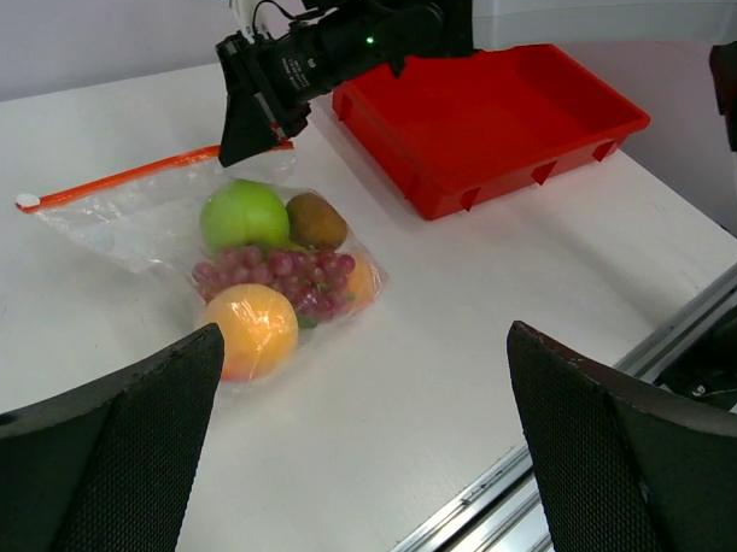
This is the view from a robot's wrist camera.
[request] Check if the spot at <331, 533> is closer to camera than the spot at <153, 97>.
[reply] yes
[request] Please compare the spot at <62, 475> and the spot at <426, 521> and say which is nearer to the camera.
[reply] the spot at <62, 475>
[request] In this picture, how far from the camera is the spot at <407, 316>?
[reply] around 519 mm
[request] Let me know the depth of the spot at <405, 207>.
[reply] around 619 mm
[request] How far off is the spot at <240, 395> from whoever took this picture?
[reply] around 432 mm
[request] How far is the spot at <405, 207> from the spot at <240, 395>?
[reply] around 320 mm
